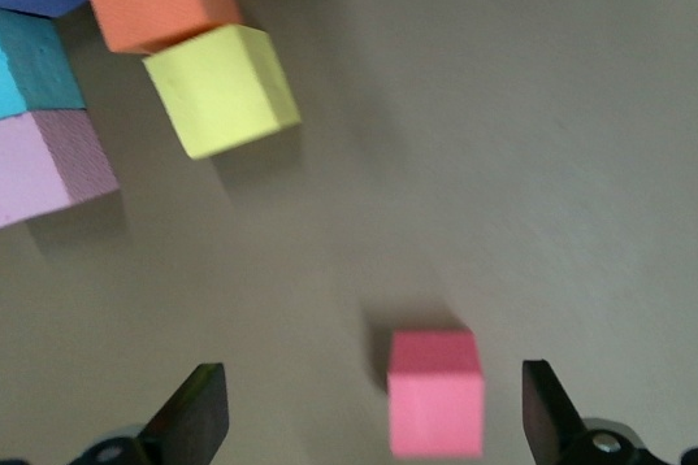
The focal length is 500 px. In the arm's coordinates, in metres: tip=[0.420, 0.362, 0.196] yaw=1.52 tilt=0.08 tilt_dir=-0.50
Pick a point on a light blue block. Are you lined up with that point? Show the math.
Light blue block: pixel (31, 77)
Where the gripper would land: (400, 215)
Gap right in the picture ≈ -0.223 m
Gap up in the picture ≈ 0.099 m
Picture right, in the arm's axes = (cos(yaw), sin(yaw)) = (cos(1.52), sin(1.52)) = (0.051, 0.999)
Picture up, in the arm's axes = (-sin(yaw), cos(yaw)) = (-0.999, 0.051)
Move = gap right × picture right + gap up × picture up = -0.223 × (0.051, 0.999) + 0.099 × (-0.999, 0.051) = (-0.110, -0.218) m
Goal = tip + move = (0.420, 0.362) + (-0.110, -0.218) = (0.310, 0.144) m
Length of the move = √((-0.110)² + (-0.218)²) = 0.244 m
Lined up (within 0.02 m)? 0.244 ≥ 0.02, so no
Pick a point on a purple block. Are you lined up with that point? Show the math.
Purple block: pixel (48, 163)
Where the gripper would land: (400, 215)
Gap right in the picture ≈ -0.210 m
Gap up in the picture ≈ 0.047 m
Picture right, in the arm's axes = (cos(yaw), sin(yaw)) = (cos(1.52), sin(1.52)) = (0.051, 0.999)
Picture up, in the arm's axes = (-sin(yaw), cos(yaw)) = (-0.999, 0.051)
Move = gap right × picture right + gap up × picture up = -0.210 × (0.051, 0.999) + 0.047 × (-0.999, 0.051) = (-0.058, -0.207) m
Goal = tip + move = (0.420, 0.362) + (-0.058, -0.207) = (0.362, 0.155) m
Length of the move = √((-0.058)² + (-0.207)²) = 0.215 m
Lined up (within 0.02 m)? 0.215 ≥ 0.02, so no
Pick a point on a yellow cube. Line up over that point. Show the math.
Yellow cube: pixel (221, 83)
Where the gripper would land: (400, 215)
Gap right in the picture ≈ -0.099 m
Gap up in the picture ≈ 0.093 m
Picture right, in the arm's axes = (cos(yaw), sin(yaw)) = (cos(1.52), sin(1.52)) = (0.051, 0.999)
Picture up, in the arm's axes = (-sin(yaw), cos(yaw)) = (-0.999, 0.051)
Move = gap right × picture right + gap up × picture up = -0.099 × (0.051, 0.999) + 0.093 × (-0.999, 0.051) = (-0.098, -0.094) m
Goal = tip + move = (0.420, 0.362) + (-0.098, -0.094) = (0.322, 0.268) m
Length of the move = √((-0.098)² + (-0.094)²) = 0.136 m
Already lined up (within 0.02 m)? 0.136 ≥ 0.02, so no
